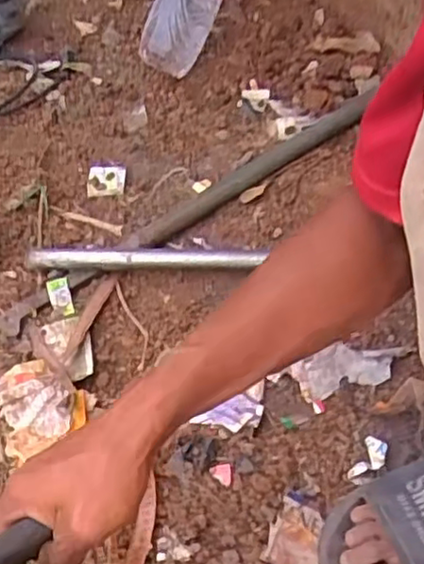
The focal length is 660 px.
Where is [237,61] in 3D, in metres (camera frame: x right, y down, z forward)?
(0.034, -0.325, 1.041)

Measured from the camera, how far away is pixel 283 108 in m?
0.965

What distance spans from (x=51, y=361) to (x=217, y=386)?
0.347 metres

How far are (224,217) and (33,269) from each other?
0.789 feet

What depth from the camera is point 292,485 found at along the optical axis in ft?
2.031

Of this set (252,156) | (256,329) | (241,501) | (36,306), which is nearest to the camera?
(256,329)

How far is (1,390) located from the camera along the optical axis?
2.208 ft

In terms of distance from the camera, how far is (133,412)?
39.6 centimetres

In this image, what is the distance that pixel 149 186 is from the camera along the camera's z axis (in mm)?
880

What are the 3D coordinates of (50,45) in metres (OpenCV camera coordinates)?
(-0.258, -0.371, 1.076)

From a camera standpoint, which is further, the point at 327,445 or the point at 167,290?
the point at 167,290

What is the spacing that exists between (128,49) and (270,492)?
73.9cm

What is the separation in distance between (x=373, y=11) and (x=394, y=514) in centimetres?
73.7

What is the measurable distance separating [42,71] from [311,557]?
2.612ft

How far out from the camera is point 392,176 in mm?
385

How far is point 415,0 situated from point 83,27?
49.9 cm

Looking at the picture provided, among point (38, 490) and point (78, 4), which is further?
point (78, 4)

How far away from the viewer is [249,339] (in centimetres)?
41.8

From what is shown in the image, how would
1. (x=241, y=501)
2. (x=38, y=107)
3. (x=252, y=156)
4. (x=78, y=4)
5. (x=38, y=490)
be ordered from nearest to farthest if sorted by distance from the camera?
(x=38, y=490)
(x=241, y=501)
(x=252, y=156)
(x=38, y=107)
(x=78, y=4)

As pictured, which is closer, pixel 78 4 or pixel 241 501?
pixel 241 501

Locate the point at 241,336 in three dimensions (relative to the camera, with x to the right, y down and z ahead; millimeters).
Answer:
(18, 35, 417)

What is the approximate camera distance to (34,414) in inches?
25.49

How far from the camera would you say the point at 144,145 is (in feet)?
3.055
